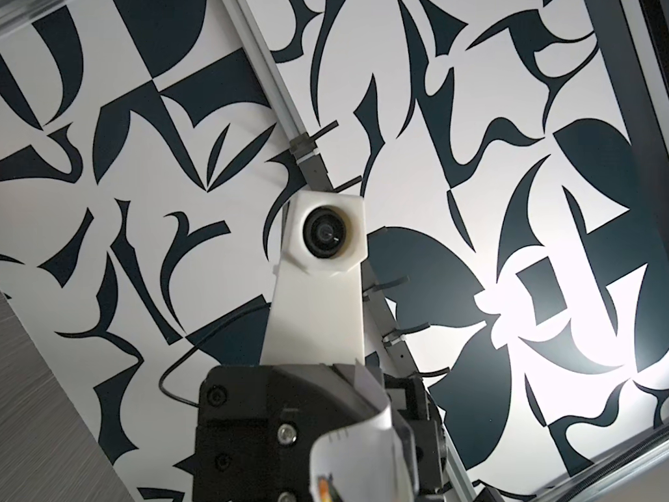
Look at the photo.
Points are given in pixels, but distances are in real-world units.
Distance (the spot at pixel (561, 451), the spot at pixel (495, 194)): 43.3 cm
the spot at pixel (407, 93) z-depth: 67.6 cm
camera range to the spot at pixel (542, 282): 71.8 cm
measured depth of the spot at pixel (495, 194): 70.0 cm
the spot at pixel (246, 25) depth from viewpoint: 63.2 cm
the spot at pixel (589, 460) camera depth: 74.9 cm
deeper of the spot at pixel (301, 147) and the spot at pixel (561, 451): the spot at pixel (561, 451)
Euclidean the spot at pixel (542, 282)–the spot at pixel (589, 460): 31.5 cm
